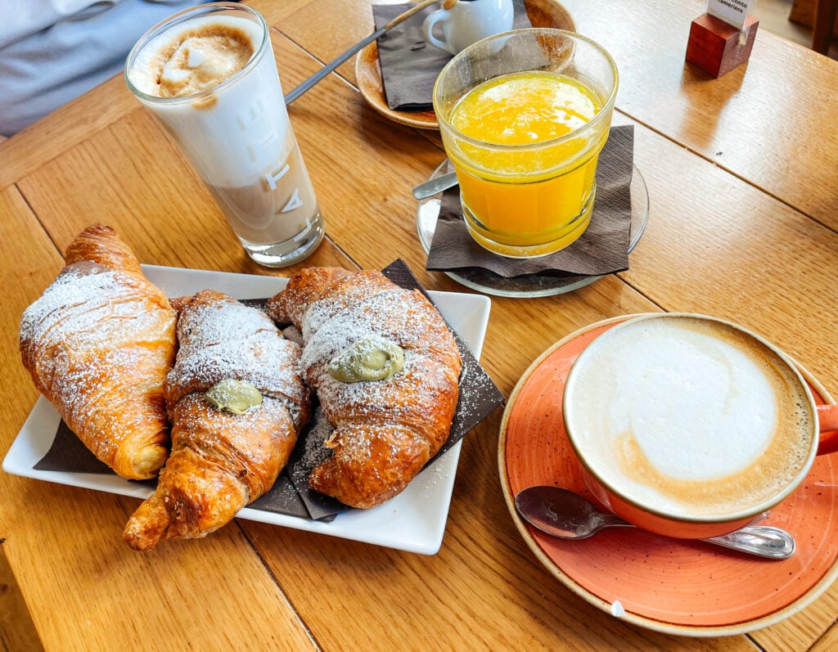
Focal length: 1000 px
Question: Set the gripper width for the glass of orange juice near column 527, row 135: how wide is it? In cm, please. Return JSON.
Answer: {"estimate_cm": 9}

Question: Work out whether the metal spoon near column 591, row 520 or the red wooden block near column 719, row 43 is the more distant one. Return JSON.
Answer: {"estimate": "red wooden block"}

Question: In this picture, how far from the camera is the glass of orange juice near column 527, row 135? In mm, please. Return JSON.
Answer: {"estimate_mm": 553}

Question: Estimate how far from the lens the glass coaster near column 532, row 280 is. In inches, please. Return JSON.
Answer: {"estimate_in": 23}

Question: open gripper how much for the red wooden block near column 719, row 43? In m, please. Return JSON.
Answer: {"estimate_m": 0.04}

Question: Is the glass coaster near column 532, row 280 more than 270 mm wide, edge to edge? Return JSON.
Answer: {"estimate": false}

